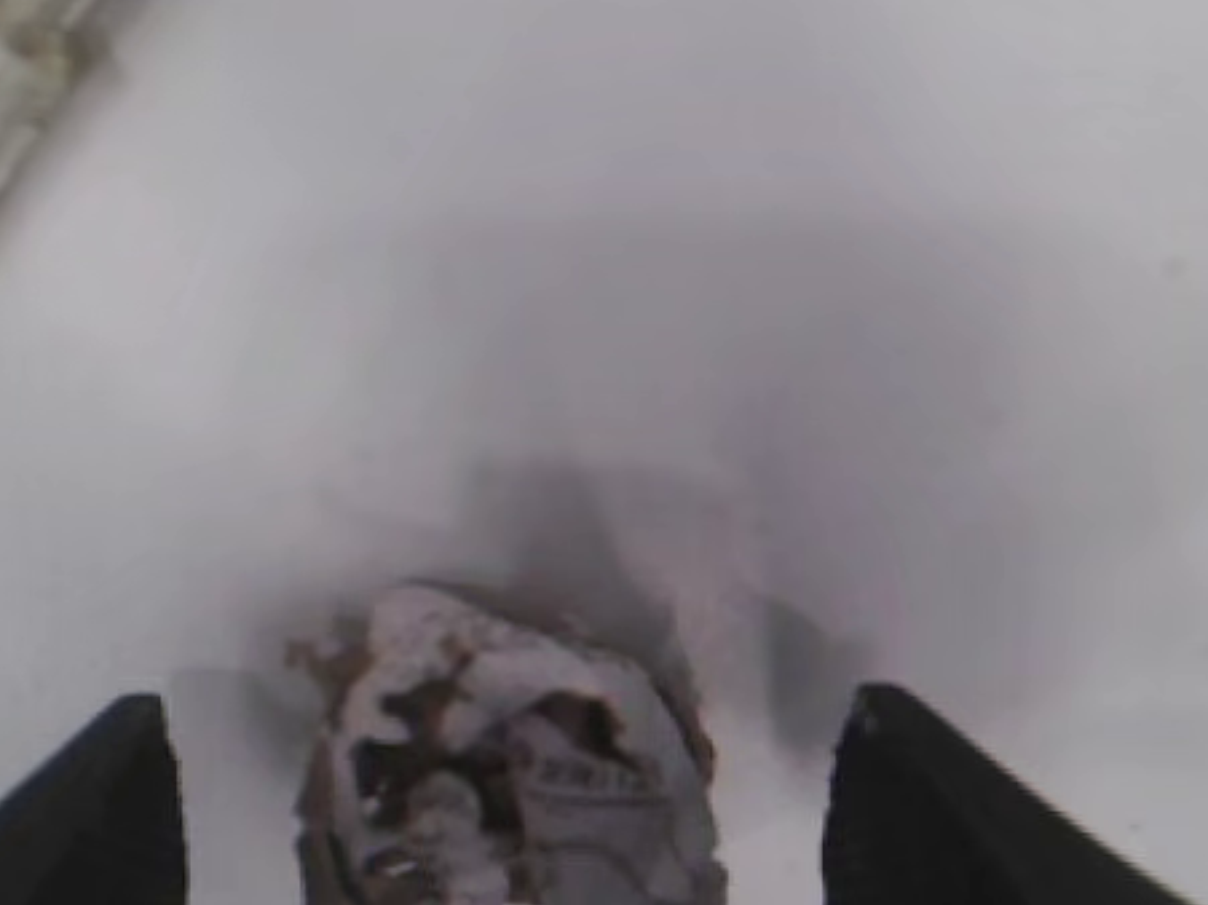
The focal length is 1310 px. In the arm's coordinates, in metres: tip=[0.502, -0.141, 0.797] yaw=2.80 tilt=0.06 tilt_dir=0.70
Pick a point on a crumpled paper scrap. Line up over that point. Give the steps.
Crumpled paper scrap: pixel (504, 836)
Spot straight below the gripper: (496, 729)
Gap right in the picture ≈ 0.000 m
Gap up in the picture ≈ -0.001 m
Picture right, in the arm's axes = (cos(yaw), sin(yaw)) = (cos(2.80), sin(2.80)) = (-0.942, 0.335)
Picture up, in the arm's axes = (-sin(yaw), cos(yaw)) = (-0.335, -0.942)
Move = gap right × picture right + gap up × picture up = 0.000 × (-0.942, 0.335) + (-0.001) × (-0.335, -0.942) = (0.000, 0.001) m
New position = tip + move = (0.502, -0.141) + (0.000, 0.001) = (0.502, -0.140) m
Distance to move = √(0.000² + 0.001²) = 0.001 m
Lined up to begin with (within 0.02 m)? 0.001 < 0.02, so yes
